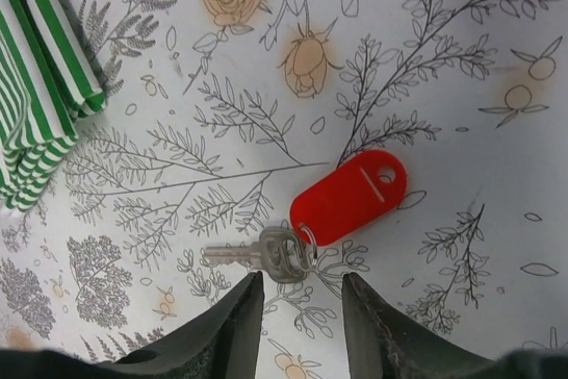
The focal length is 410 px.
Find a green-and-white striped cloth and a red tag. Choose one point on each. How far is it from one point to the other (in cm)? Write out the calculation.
Green-and-white striped cloth: at (32, 80), depth: about 16.6 cm
Red tag: at (365, 187), depth: about 14.2 cm
Offset across the image: about 14.1 cm
Depth offset = 16.6 - 14.2 = 2.4 cm
Distance = sqrt(offset across the image^2 + depth offset^2) = sqrt(14.1^2 + 2.4^2) = 14.3 cm
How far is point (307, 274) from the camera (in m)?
0.168
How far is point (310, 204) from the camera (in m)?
0.153
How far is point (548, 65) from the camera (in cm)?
10.9
